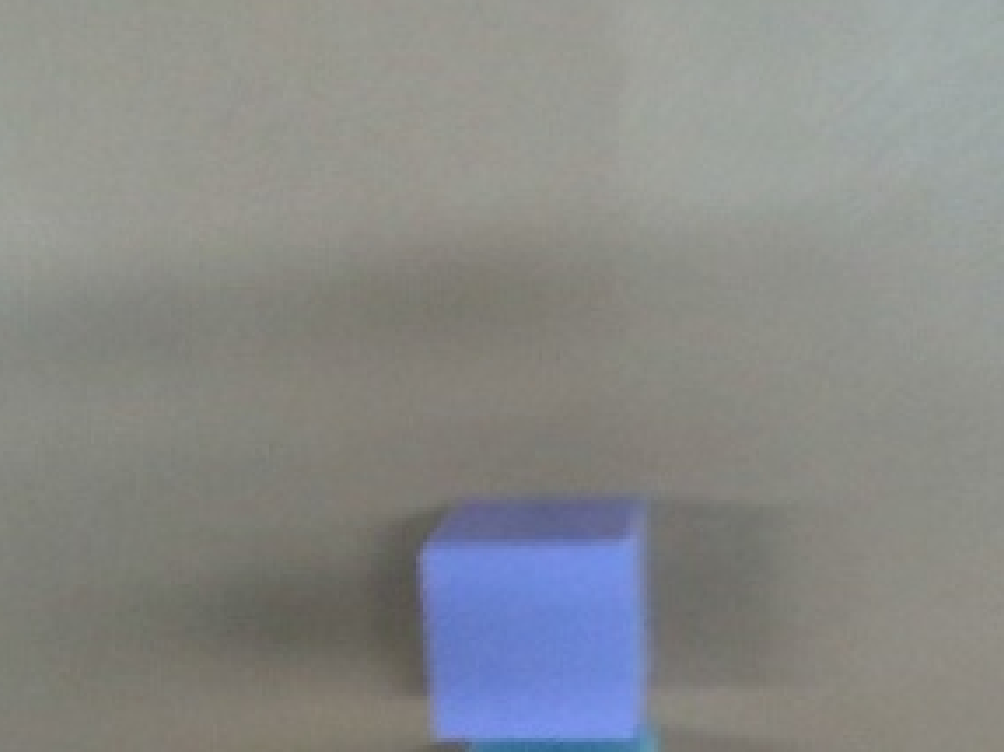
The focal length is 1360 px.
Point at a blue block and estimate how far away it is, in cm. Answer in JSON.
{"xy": [529, 582], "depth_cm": 37.8}
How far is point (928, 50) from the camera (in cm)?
37.6
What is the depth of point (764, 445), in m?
0.414
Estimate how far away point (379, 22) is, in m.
0.394
